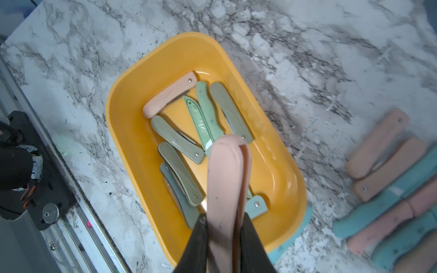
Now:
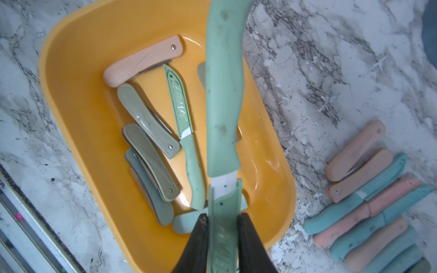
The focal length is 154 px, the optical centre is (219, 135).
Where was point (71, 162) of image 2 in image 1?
[122, 179]
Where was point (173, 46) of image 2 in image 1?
[190, 79]
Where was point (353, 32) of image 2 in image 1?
[348, 34]
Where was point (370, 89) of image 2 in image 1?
[380, 81]
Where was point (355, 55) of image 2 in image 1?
[355, 53]
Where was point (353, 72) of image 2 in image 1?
[357, 69]
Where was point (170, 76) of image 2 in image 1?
[189, 103]
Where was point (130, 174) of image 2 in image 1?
[164, 183]
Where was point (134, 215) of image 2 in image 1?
[167, 216]
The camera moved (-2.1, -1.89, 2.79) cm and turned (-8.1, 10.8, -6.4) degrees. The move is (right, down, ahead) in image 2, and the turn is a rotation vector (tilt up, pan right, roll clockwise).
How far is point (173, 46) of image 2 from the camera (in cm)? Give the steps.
In image 1: (190, 79)
Lens distortion: small, but non-square pixels can throw off triangulation
Depth by eye ≈ 18.3 cm
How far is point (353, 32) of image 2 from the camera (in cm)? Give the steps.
In image 1: (348, 34)
Lens distortion: small, but non-square pixels can throw off triangulation
Depth by eye ≈ 20.6 cm
